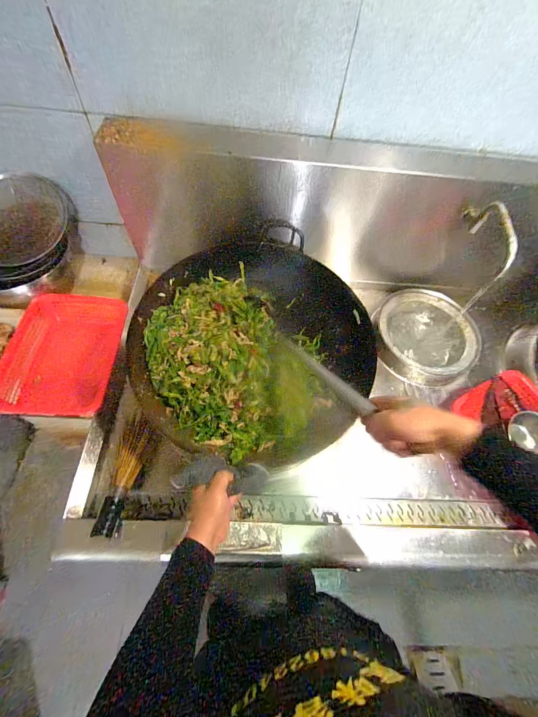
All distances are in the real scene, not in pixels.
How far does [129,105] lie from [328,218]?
2.637 feet

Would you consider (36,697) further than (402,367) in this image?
Yes

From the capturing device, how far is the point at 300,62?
0.667 meters

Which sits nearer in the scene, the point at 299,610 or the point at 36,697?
the point at 299,610

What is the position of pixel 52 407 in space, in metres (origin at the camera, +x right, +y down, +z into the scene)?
(-0.622, 0.142, 0.871)

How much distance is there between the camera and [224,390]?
0.642 metres

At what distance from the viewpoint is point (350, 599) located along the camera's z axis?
24.96 inches

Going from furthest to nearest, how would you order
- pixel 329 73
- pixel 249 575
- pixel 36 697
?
pixel 36 697, pixel 329 73, pixel 249 575

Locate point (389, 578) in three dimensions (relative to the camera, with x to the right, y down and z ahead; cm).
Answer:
(25.8, 46.8, 64.7)

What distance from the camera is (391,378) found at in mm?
895

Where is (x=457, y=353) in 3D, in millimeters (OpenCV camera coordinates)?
(564, -14, 910)

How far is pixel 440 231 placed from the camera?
1068 millimetres

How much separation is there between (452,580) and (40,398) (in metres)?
1.096

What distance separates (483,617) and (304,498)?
390 millimetres

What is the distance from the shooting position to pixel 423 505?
0.752 metres

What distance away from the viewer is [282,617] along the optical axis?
1.951 feet

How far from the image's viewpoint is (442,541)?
666mm

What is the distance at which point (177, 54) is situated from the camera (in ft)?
2.199

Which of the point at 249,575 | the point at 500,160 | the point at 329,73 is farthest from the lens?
the point at 500,160

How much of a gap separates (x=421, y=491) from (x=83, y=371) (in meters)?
1.004

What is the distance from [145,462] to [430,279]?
3.781 feet

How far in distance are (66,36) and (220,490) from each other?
964 millimetres

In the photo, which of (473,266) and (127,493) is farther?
(473,266)
